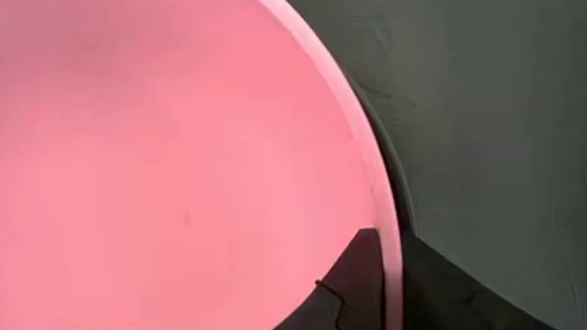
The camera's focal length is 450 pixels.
Question: Report the depth value at the pink bowl at pixel (101, 168).
Answer: The depth is 14.7 cm.

Question: Report the depth value at the point at (189, 128).
Answer: The depth is 14.0 cm.

Question: Report the depth value at the point at (279, 225).
Answer: The depth is 13.3 cm.

Question: Report the depth value at the point at (231, 171).
Answer: The depth is 13.9 cm.

Question: Report the depth value at the point at (365, 42).
Answer: The depth is 21.9 cm.

Question: Report the depth value at the point at (397, 46).
Answer: The depth is 21.7 cm.

